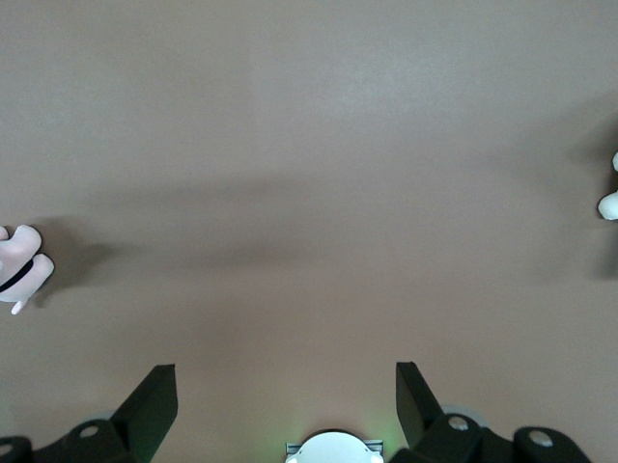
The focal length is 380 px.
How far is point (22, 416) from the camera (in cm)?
71.2
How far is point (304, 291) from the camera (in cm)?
62.9
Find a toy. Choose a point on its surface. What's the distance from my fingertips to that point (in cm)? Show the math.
Where the fingertips would meet: at (286, 369), depth ≈ 16.4 cm
Toy: at (26, 269), depth ≈ 58.4 cm
Ahead = object depth − fingertip depth = 58.4 − 16.4 = 42.0 cm
Right of the fingertips ≈ -43.9 cm
Down from the fingertips ≈ -0.2 cm
Total distance = √(ahead² + right² + down²) = √(42.0² + (-43.9)² + (-0.2)²) = 60.8 cm
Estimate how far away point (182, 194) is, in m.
0.588
